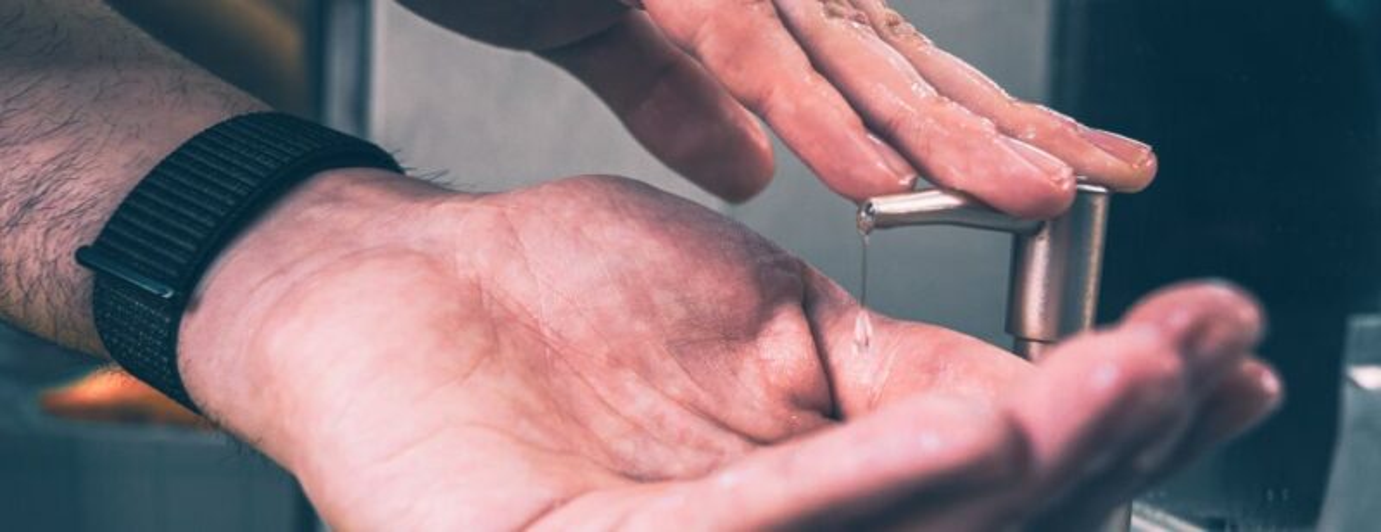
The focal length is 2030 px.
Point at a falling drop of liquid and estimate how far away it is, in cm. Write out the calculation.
Location: (863, 304)
Edge pixels: (862, 354), (863, 228)
Size in pixels = sqrt((863 - 862)^2 + (354 - 228)^2) = 126 px
Physical size ≈ 2.9 cm
Distance from the camera = focal length * physical size / size in pixels = 2030 * 2.9 / 126 = 46.7 cm
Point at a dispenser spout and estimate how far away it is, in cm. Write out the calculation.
Location: (938, 213)
Edge pixels: (860, 208), (1040, 221)
Size in pixels = sqrt((1040 - 860)^2 + (221 - 208)^2) = 180 px
Physical size ≈ 3.6 cm
Distance from the camera = focal length * physical size / size in pixels = 2030 * 3.6 / 180 = 40.6 cm
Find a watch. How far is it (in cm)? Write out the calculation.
Location: (197, 227)
Edge pixels: (100, 337), (301, 120)
Size in pixels = sqrt((301 - 100)^2 + (337 - 120)^2) = 296 px
Physical size ≈ 7.0 cm
Distance from the camera = focal length * physical size / size in pixels = 2030 * 7.0 / 296 = 48.0 cm
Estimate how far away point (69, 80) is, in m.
0.552
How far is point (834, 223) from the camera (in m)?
0.642
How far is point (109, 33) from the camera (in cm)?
56.7
